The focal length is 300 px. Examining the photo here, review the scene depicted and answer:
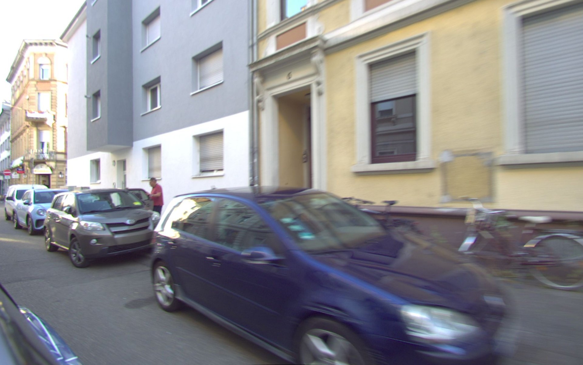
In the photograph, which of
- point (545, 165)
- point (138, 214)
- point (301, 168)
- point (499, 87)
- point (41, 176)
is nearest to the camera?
point (545, 165)

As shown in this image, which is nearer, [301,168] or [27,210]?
[301,168]

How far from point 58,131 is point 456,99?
125 feet

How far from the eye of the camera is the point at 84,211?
6.30 metres

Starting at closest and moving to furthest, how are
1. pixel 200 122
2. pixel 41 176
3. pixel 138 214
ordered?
pixel 138 214 → pixel 200 122 → pixel 41 176

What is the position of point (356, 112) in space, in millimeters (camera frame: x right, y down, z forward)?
(1429, -1376, 6199)

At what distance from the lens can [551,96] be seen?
4345 mm

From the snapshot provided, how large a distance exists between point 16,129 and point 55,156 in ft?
49.2

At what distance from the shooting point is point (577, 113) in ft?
13.6

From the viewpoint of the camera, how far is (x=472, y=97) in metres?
4.85

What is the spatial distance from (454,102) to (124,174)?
48.0 ft

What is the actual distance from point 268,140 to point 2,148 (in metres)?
65.5

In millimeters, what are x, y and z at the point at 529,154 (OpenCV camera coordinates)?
(3416, -377, 4272)

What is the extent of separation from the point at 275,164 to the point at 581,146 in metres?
5.66

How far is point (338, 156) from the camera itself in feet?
21.4

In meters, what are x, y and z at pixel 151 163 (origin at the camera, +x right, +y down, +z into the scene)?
(-5.76, -0.75, 12.92)

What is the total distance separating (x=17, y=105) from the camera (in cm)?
3933

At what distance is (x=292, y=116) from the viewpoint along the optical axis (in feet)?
28.1

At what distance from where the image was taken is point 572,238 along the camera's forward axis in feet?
12.2

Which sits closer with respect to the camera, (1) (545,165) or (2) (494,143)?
(1) (545,165)

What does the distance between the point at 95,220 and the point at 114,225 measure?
0.34 metres

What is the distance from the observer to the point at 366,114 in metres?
6.09

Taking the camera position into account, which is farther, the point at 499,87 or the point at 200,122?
the point at 200,122
